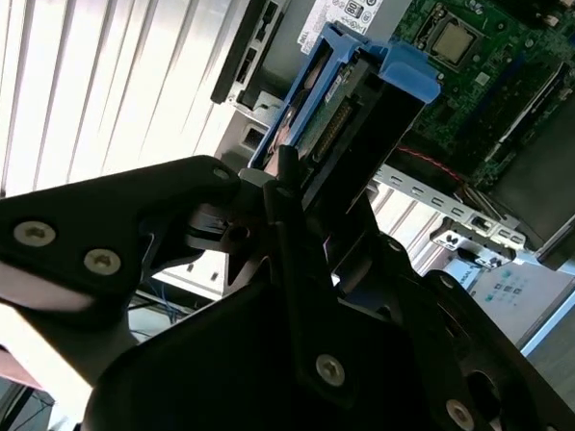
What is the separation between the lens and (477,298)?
574 mm

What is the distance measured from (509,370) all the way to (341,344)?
5.1 centimetres

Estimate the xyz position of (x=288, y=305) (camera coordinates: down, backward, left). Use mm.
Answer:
(18, -76, 0)

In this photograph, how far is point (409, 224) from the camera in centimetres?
54.3

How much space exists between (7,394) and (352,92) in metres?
1.353

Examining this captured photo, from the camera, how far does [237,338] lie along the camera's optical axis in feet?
0.232

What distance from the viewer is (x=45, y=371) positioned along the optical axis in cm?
6.7

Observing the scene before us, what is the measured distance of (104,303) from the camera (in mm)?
65

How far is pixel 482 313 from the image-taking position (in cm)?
11.0

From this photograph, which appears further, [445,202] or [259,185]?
[445,202]

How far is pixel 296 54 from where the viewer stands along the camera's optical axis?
0.935ft

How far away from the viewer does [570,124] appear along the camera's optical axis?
1.358ft

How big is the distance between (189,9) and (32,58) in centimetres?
19.5

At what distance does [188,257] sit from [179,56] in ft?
1.289

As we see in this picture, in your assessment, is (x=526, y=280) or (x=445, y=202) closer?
(x=445, y=202)

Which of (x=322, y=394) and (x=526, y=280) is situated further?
(x=526, y=280)

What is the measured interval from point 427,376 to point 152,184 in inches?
2.91

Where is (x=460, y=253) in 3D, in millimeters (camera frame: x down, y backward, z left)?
(41, -406, -186)

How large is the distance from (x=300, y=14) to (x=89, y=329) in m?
0.265

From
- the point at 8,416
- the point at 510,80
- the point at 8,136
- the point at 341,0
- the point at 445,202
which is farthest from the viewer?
the point at 8,416

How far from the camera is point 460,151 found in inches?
17.22

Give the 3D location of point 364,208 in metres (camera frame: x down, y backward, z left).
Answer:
(-0.003, -0.136, -0.027)

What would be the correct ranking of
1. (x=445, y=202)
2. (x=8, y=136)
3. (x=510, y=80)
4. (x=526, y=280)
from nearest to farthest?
1. (x=445, y=202)
2. (x=510, y=80)
3. (x=8, y=136)
4. (x=526, y=280)
